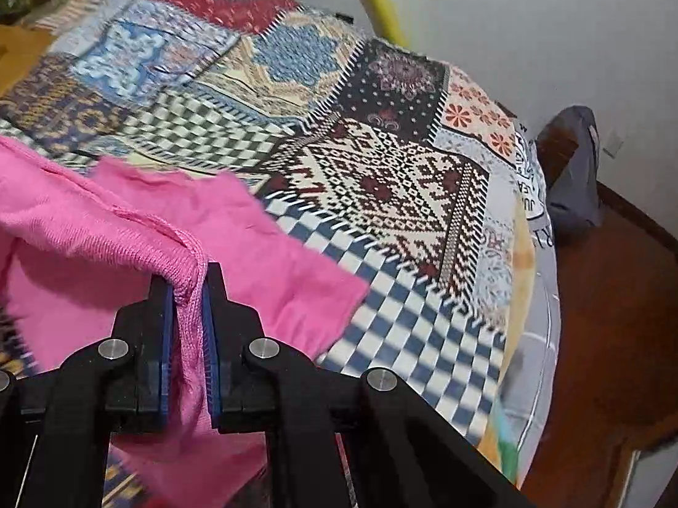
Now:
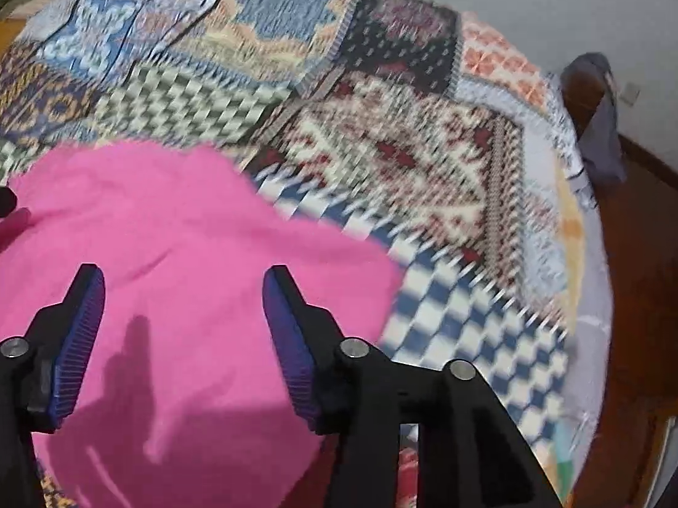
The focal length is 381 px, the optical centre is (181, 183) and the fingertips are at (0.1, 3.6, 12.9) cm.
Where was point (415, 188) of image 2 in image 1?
[389, 215]
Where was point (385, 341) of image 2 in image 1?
[355, 325]
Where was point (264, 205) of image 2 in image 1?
[270, 220]
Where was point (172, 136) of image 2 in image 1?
[195, 158]
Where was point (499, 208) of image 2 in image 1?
[458, 236]
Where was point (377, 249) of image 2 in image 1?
[353, 257]
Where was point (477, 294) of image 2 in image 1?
[430, 297]
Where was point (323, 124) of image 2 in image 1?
[320, 159]
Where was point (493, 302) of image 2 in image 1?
[443, 305]
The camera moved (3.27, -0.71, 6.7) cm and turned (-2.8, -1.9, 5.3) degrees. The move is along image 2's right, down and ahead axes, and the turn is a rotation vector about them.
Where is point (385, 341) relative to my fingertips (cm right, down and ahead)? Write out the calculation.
Match in image 1: (355, 325)
Lens distortion: too large to triangulate
Estimated depth ~ 15.9 cm
Right of the camera ~ 10.3 cm
Down from the camera ~ 7.9 cm
Offset = (right, down, depth) - fingertips = (10.3, 7.9, 15.9) - (0.1, 3.6, 12.9) = (10.2, 4.3, 3.0) cm
Between the fingers? no
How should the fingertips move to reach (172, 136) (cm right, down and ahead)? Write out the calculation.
Match in image 1: (195, 158)
Lens distortion: small
Without the rotation = (195, 158) rotated by (2.8, 1.9, -5.3) degrees = (204, 137)
Parallax in x = 204 - 172 = 32 px
Pixels from centre = 204 - 181 = 23 px
Depth = (focal length * move right - pixels from centre * move ahead) / parallax = (381 * 3.27 - 23 * 6.7) / 32 = (1245.87 - 154.1) / 32 = 1091.77 / 32 = 34.1 cm
Right of the camera = (x - centre x) * depth / focal length = (172 - 181) * 34.1 / 381 = -0.8 cm
Down from the camera = (y - centre y) * depth / focal length = (136 - 183) * 34.1 / 381 = -4.2 cm
Offset = (right, down, depth) - fingertips = (-0.8, -4.2, 34.1) - (0.1, 3.6, 12.9) = (-0.9, -7.8, 21.2) cm
Between the fingers? no
